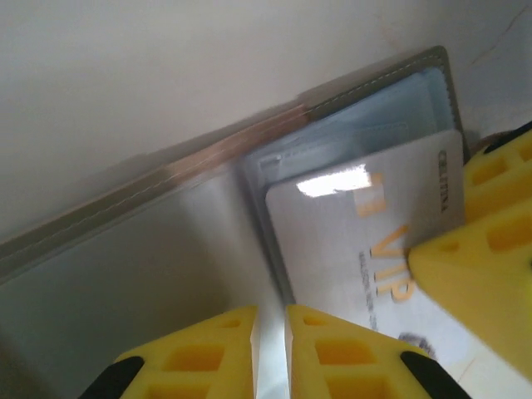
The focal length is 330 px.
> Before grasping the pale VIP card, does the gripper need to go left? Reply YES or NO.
NO
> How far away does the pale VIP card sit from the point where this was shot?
~3.6 in
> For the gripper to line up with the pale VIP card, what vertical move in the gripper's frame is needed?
up by 1.1 in
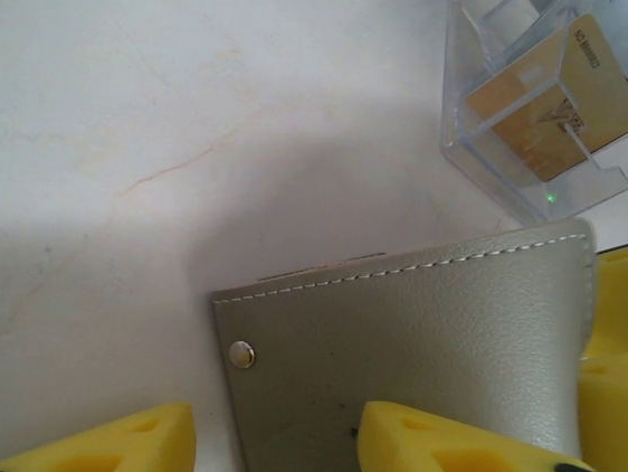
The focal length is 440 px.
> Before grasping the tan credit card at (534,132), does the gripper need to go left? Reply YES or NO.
NO
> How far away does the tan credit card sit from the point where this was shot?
~8.5 in
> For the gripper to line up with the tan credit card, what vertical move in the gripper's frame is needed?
up by 1.4 in
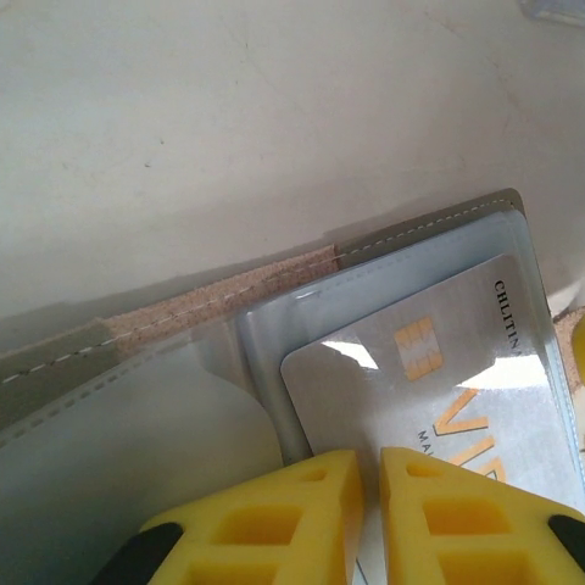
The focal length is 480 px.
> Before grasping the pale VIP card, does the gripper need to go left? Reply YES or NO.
NO
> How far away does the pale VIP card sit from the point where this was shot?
~3.7 in
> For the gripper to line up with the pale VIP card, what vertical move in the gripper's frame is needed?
up by 0.6 in
